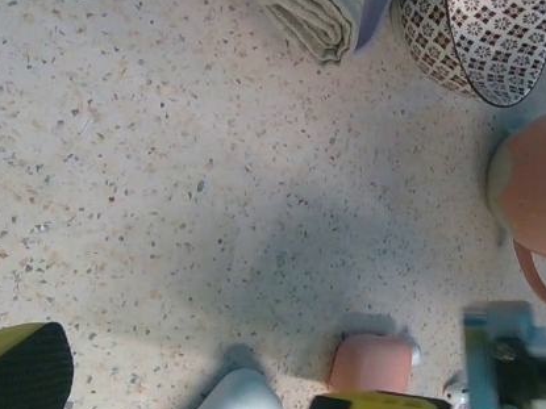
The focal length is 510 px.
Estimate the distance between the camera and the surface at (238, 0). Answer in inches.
9.4 inches.
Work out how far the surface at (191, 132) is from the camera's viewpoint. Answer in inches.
9.3 inches.
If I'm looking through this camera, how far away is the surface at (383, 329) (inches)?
13.2 inches.
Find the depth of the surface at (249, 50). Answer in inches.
9.7 inches.
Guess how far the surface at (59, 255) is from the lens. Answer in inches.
8.3 inches.
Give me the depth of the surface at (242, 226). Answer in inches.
10.2 inches.
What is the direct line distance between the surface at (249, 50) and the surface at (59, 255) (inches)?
4.9 inches.
